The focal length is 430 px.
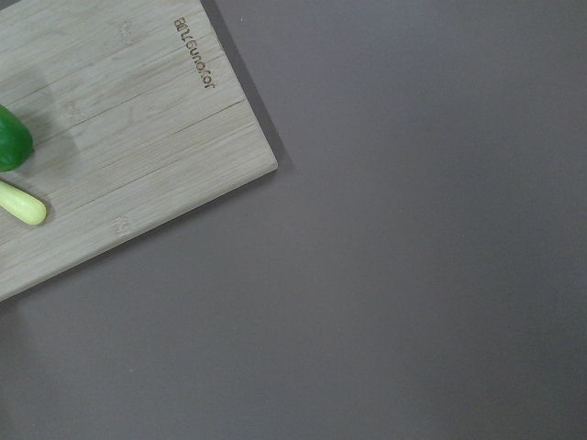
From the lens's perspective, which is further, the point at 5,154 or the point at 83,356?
the point at 83,356

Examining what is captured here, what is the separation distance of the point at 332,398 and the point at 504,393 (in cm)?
14.8

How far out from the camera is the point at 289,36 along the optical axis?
1.281 ft

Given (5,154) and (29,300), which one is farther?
(29,300)

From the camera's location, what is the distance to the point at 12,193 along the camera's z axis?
36.4cm

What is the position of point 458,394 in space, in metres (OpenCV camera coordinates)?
(0.142, 0.149, 0.368)

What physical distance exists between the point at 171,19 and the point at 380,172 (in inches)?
9.09

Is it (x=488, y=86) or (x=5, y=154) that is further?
(x=488, y=86)

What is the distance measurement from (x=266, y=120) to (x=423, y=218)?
166 millimetres

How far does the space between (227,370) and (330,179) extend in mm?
192

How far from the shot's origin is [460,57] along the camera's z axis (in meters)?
0.383

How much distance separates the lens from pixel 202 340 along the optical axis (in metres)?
0.378

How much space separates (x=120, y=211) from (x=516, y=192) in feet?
1.139

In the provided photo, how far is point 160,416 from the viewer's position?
37.6cm

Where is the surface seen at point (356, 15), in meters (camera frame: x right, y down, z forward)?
(0.057, -0.189, 0.389)

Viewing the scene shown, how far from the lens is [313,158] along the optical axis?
1.258 feet

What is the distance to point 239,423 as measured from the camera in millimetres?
373

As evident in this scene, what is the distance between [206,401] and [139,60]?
1.009 ft

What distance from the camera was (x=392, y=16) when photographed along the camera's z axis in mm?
388

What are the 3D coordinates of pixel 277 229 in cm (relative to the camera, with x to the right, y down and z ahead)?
(-1.5, 0.6, 38.1)

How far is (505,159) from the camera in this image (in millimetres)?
377
